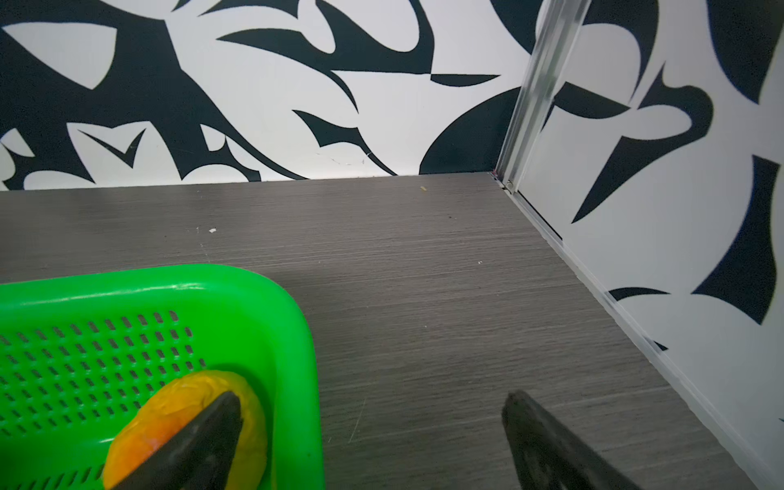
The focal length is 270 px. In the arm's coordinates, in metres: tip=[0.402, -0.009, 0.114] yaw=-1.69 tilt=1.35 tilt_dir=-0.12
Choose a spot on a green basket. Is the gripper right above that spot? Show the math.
Green basket: pixel (102, 335)
Spot straight below the gripper: (381, 487)
Gap right in the picture ≈ -0.147 m
Gap up in the picture ≈ 0.042 m
Picture right, in the arm's axes = (cos(yaw), sin(yaw)) = (cos(-1.69), sin(-1.69)) = (-0.119, -0.993)
Picture up, in the arm's axes = (-sin(yaw), cos(yaw)) = (0.993, -0.119)
Move = gap right * picture right + gap up * picture up = -0.147 * (-0.119, -0.993) + 0.042 * (0.993, -0.119) = (0.059, 0.141) m
Goal = tip + move = (0.402, -0.009) + (0.059, 0.141) = (0.461, 0.132) m
Distance to move = sqrt(0.059^2 + 0.141^2) = 0.153 m
Lined up (within 0.02 m)? 0.153 >= 0.02, so no
